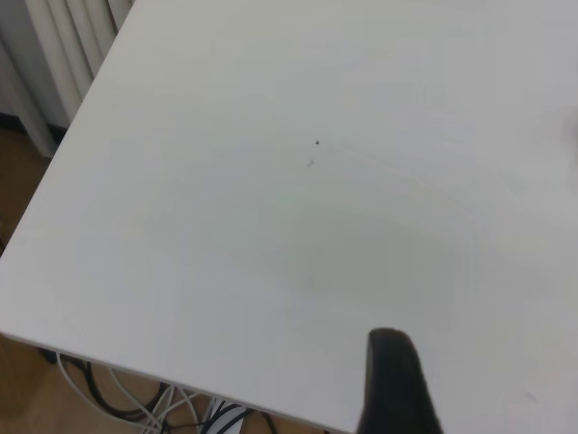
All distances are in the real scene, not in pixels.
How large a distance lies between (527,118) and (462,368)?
0.24 meters

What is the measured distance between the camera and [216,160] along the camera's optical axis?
569 millimetres

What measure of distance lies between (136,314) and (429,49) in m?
0.37

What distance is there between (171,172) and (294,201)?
0.11 meters

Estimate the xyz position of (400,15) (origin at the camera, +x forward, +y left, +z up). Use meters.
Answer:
(0.645, -0.111, 0.202)

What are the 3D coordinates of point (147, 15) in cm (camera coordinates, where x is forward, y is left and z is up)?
(65.1, 14.3, 20.5)

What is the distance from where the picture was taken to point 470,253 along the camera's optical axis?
523 mm

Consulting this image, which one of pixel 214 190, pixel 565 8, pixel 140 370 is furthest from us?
pixel 565 8

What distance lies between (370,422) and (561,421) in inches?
16.82

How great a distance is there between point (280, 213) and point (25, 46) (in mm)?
1144

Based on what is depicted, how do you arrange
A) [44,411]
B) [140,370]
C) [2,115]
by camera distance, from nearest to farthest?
[140,370] → [44,411] → [2,115]

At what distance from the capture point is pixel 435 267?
1.699ft

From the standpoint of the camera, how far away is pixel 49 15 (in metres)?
1.01

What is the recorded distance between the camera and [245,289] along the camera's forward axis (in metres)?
0.51

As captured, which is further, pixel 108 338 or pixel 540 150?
pixel 540 150

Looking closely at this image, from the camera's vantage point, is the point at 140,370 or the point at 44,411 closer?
the point at 140,370

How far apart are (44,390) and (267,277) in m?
1.18

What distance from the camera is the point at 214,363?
484 mm

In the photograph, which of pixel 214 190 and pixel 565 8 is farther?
pixel 565 8

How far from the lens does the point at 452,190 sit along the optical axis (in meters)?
0.55

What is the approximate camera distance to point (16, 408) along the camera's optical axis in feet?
4.83

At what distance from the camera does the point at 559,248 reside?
1.719ft

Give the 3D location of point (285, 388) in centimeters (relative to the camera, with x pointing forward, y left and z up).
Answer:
(47.4, 0.2, -12.9)
